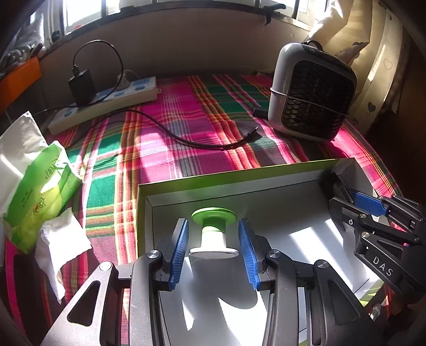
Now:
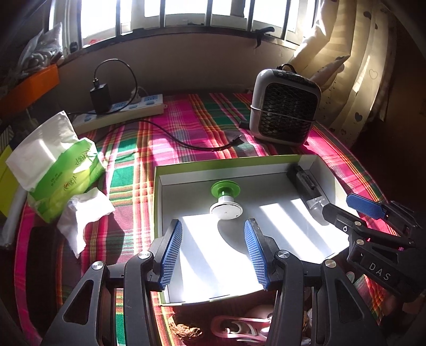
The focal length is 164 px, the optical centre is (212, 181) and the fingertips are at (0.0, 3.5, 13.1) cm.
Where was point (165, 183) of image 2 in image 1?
[156, 204]
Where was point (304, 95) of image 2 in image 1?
[339, 81]
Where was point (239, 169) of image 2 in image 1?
[263, 181]
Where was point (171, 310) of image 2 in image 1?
out of view
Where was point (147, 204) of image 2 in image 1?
[134, 236]
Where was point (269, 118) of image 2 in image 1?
[296, 107]
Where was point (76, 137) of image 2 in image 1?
[44, 142]
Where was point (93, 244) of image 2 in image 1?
[75, 287]
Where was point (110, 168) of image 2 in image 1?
[88, 178]
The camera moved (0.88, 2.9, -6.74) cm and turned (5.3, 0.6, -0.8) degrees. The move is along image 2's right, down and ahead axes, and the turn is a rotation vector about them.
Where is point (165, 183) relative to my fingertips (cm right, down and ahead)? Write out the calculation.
In image 1: (156, 204)
Lens distortion: small
Without the rotation = (156, 204) rotated by (-5.3, -0.6, 0.8) degrees = (153, 219)
Parallax in y = 219 − 183 = 36 px
Pixels from centre = 219 − 181 = 38 px
Depth = (focal length × move down − pixels from centre × move ahead) ÷ parallax = (164 × 2.9 − 38 × (-6.74)) ÷ 36 = (475.6 − (-256.12)) ÷ 36 = 731.72 ÷ 36 = 20.3 cm
Right of the camera ≈ -6.0 cm
Down from the camera ≈ 0.3 cm
Offset = (right, down, depth) − fingertips = (-6.0, 0.3, 20.3) − (0.0, 3.5, 13.1) = (-6.0, -3.2, 7.2) cm
Is that point where the fingertips would close? no
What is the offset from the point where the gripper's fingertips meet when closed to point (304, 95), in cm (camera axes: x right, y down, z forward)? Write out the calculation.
In image 1: (339, 81)
Lens distortion: too large to triangulate
Depth ≈ 20.4 cm
Right of the camera ≈ 14.5 cm
Down from the camera ≈ -13.5 cm
Offset = (right, down, depth) − fingertips = (14.5, -13.5, 20.4) − (0.0, 3.5, 13.1) = (14.5, -17.0, 7.3) cm
Is that point where the fingertips would close? no
